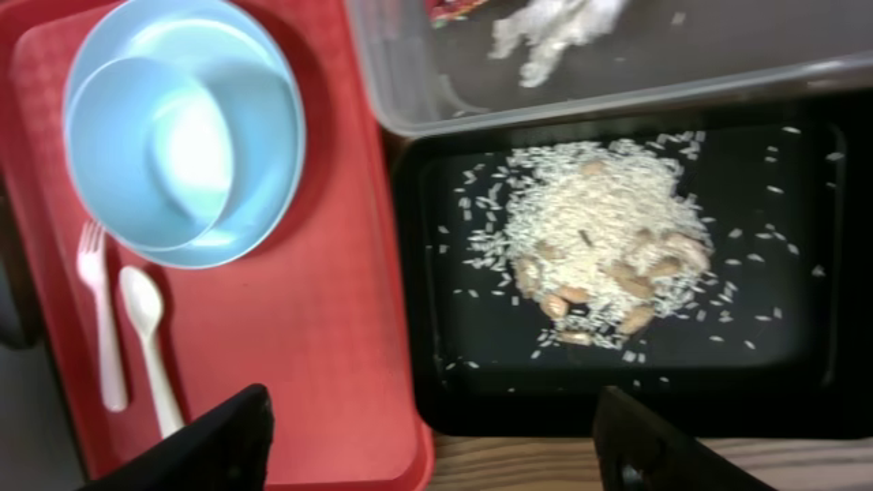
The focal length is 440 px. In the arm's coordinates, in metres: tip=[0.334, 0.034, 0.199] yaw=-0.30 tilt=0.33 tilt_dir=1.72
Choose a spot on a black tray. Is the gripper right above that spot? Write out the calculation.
Black tray: at (783, 389)
Where the gripper would land: (478, 256)
Gap right in the image ~ 0.194 m
Gap up in the image ~ -0.078 m
Image right, in the arm's axes = (cos(yaw), sin(yaw)) = (cos(-0.30), sin(-0.30)) = (0.955, -0.296)
Image up, in the arm's axes = (-sin(yaw), cos(yaw)) = (0.296, 0.955)
Move = gap right * image right + gap up * image up = 0.194 * (0.955, -0.296) + (-0.078) * (0.296, 0.955) = (0.162, -0.132) m
Goal = tip + move = (0.334, 0.034) + (0.162, -0.132) = (0.496, -0.098) m
Distance to move = sqrt(0.162**2 + (-0.132)**2) = 0.209 m
Lined up (within 0.02 m)? 0.209 >= 0.02, so no
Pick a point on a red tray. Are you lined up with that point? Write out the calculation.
Red tray: at (283, 321)
Where the gripper would land: (478, 256)
Gap right in the image ~ -0.143 m
Gap up in the image ~ -0.055 m
Image right, in the arm's axes = (cos(yaw), sin(yaw)) = (cos(-0.30), sin(-0.30)) = (0.955, -0.296)
Image up, in the arm's axes = (-sin(yaw), cos(yaw)) = (0.296, 0.955)
Move = gap right * image right + gap up * image up = -0.143 * (0.955, -0.296) + (-0.055) * (0.296, 0.955) = (-0.153, -0.010) m
Goal = tip + move = (0.334, 0.034) + (-0.153, -0.010) = (0.181, 0.024) m
Distance to move = sqrt((-0.153)**2 + (-0.010)**2) = 0.153 m
Lined up (within 0.02 m)? 0.153 >= 0.02, so no
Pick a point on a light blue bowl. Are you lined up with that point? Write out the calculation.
Light blue bowl: at (150, 150)
Where the gripper would land: (478, 256)
Gap right in the image ~ -0.240 m
Gap up in the image ~ 0.070 m
Image right, in the arm's axes = (cos(yaw), sin(yaw)) = (cos(-0.30), sin(-0.30)) = (0.955, -0.296)
Image up, in the arm's axes = (-sin(yaw), cos(yaw)) = (0.296, 0.955)
Move = gap right * image right + gap up * image up = -0.240 * (0.955, -0.296) + 0.070 * (0.296, 0.955) = (-0.208, 0.138) m
Goal = tip + move = (0.334, 0.034) + (-0.208, 0.138) = (0.126, 0.172) m
Distance to move = sqrt((-0.208)**2 + 0.138**2) = 0.250 m
Lined up (within 0.02 m)? 0.250 >= 0.02, so no
